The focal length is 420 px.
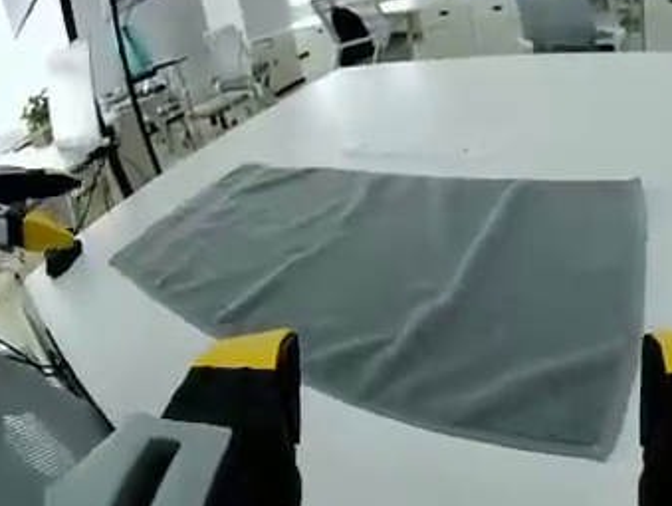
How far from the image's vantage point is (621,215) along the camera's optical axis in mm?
372

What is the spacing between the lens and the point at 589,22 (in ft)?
5.83

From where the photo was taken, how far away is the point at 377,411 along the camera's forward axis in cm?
31.0

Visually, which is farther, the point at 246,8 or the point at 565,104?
the point at 246,8

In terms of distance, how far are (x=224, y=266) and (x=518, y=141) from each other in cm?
45.9

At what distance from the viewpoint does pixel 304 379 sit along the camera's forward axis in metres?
0.36

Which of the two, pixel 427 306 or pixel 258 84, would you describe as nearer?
pixel 427 306

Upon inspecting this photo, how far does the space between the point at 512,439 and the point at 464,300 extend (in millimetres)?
148

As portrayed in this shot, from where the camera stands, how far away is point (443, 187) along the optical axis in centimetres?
53.5

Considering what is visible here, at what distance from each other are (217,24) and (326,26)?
2483 mm

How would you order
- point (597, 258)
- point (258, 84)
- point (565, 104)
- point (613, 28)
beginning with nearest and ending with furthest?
point (597, 258)
point (565, 104)
point (613, 28)
point (258, 84)

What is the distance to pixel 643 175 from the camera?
405mm

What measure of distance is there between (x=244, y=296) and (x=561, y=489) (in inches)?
14.47

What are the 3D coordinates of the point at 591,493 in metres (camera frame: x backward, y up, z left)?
(-0.198, -0.164, -0.139)

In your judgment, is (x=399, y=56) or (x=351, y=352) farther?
(x=399, y=56)

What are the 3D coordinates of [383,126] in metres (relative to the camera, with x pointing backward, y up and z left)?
(-0.774, 0.242, -0.088)

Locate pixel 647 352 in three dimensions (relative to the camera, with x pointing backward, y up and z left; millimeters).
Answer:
(-85, -31, -76)

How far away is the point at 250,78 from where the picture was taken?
10.730ft

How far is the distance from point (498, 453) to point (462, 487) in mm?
34

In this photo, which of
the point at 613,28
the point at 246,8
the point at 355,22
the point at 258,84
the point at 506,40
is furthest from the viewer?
the point at 246,8

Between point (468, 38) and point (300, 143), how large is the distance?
2269 mm

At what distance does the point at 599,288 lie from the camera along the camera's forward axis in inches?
12.47

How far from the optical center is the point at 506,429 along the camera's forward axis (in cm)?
26.0
